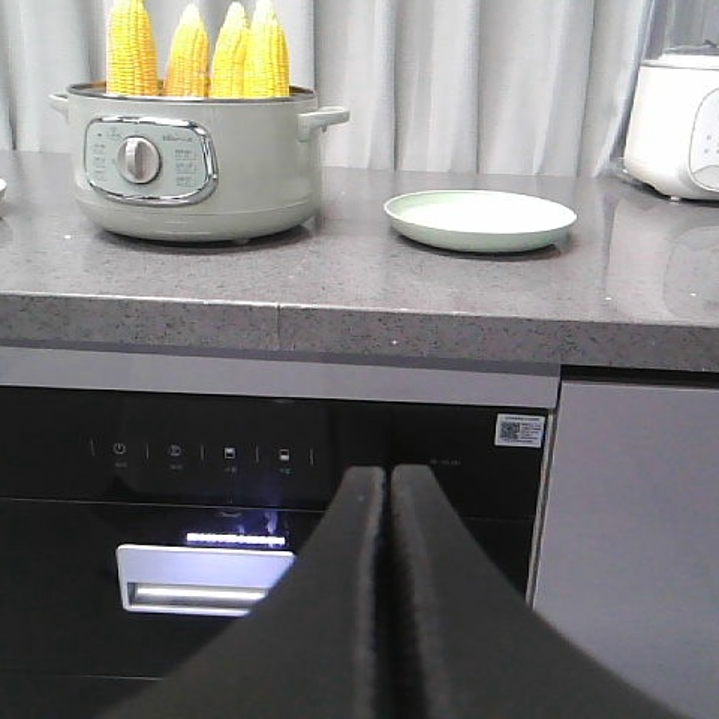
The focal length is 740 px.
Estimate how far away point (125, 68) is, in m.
0.769
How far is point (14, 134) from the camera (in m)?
1.221
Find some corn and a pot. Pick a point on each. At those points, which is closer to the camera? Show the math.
Corn: at (132, 56), depth: about 76.6 cm
Pot: at (170, 168), depth: about 67.7 cm
Compare the depths: 67.7 < 76.6
Closer: pot
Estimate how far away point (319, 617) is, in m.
0.074
